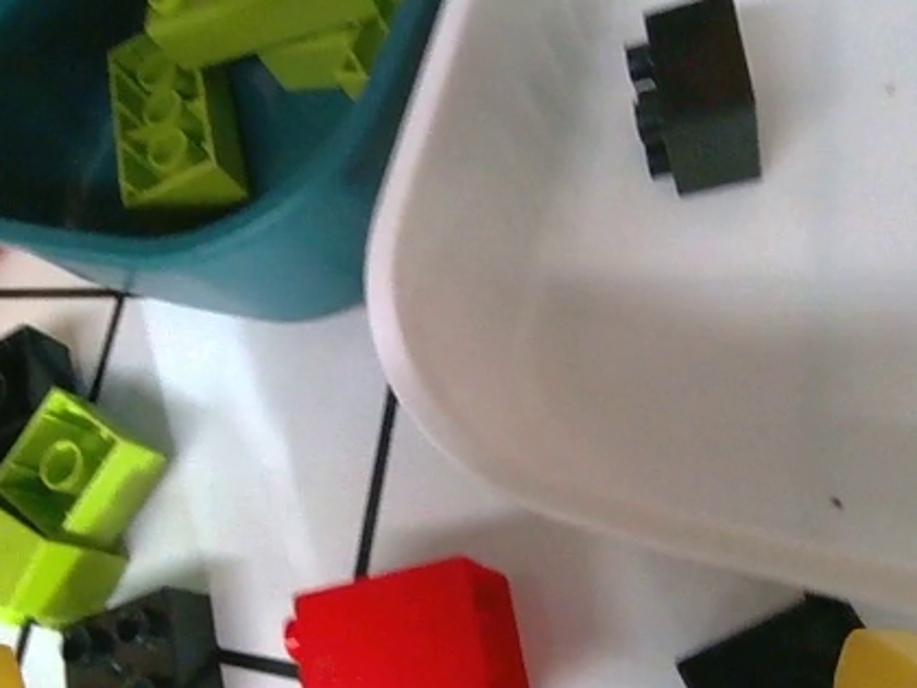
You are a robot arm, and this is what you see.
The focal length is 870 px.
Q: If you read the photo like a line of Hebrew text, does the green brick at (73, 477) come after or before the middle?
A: after
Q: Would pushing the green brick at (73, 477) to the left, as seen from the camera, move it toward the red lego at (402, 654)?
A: no
